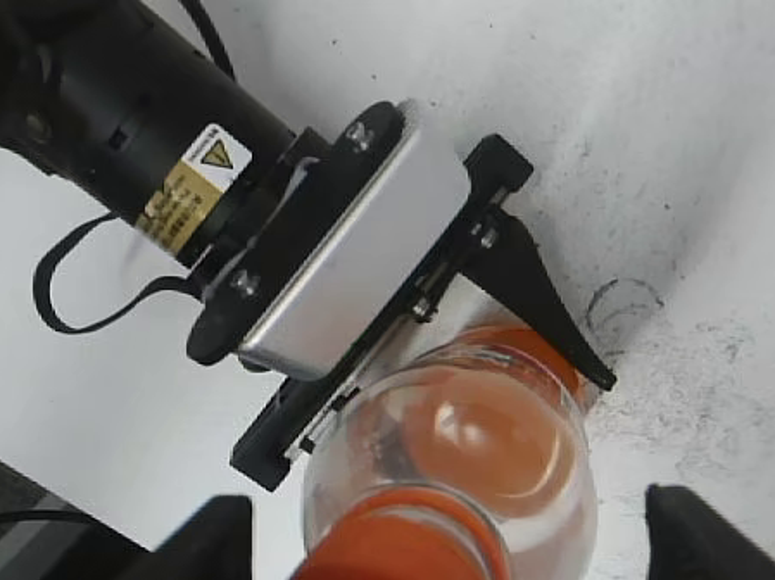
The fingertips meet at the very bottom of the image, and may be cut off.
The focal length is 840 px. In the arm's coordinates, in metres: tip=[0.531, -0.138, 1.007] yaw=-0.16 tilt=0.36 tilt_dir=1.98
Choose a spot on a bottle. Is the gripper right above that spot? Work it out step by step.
Bottle: at (451, 496)
Spot straight below the gripper: (449, 559)
Offset right in the picture ≈ 0.000 m
Offset up in the picture ≈ 0.009 m
Picture right, in the arm's axes = (cos(yaw), sin(yaw)) = (cos(-0.16), sin(-0.16)) = (0.987, -0.159)
Picture up, in the arm's axes = (-sin(yaw), cos(yaw)) = (0.159, 0.987)
Move = offset right · picture right + offset up · picture up = 0.000 · (0.987, -0.159) + 0.009 · (0.159, 0.987) = (0.001, 0.009) m
New position = tip + move = (0.531, -0.138) + (0.001, 0.009) = (0.532, -0.129) m
Length of the move = √(0.001² + 0.009²) = 0.009 m
Lined up (within 0.02 m)? 0.009 < 0.02, so yes
